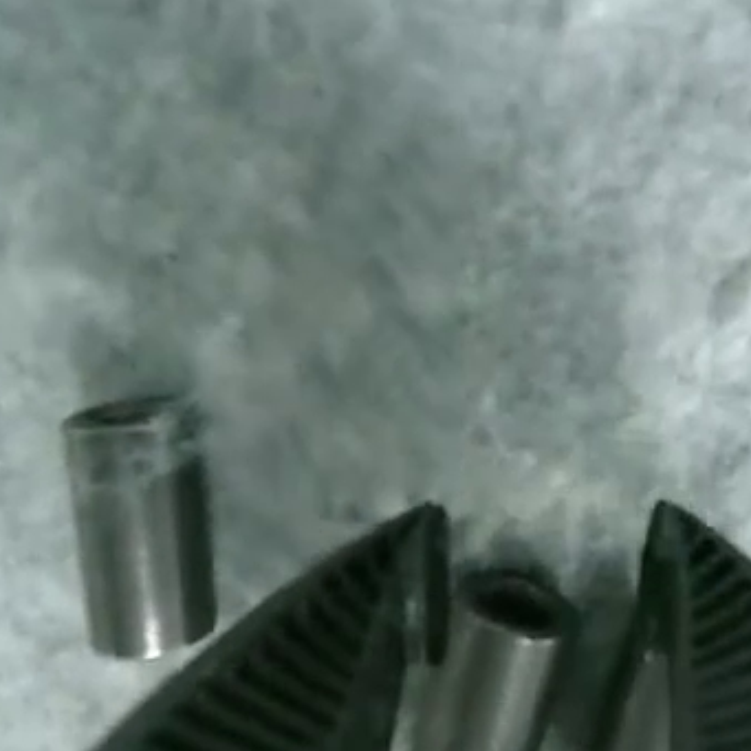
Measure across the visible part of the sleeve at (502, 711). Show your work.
Real size ≈ 1.8 cm
Opposite edges: (424, 683), (546, 728)
Size in the image = √((546 - 424)² + (728 - 683)²) = 130 px
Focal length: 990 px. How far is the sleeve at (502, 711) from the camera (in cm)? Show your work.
Depth = focal length · real size / size in the image = 990 · 1.8 / 130 = 13.7 cm
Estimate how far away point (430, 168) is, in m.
0.13
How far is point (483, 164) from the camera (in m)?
0.13
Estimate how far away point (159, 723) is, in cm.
8.7
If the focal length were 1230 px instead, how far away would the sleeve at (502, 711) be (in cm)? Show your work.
Depth = focal length · real size / size in the image = 1230 · 1.8 / 130 = 17.0 cm
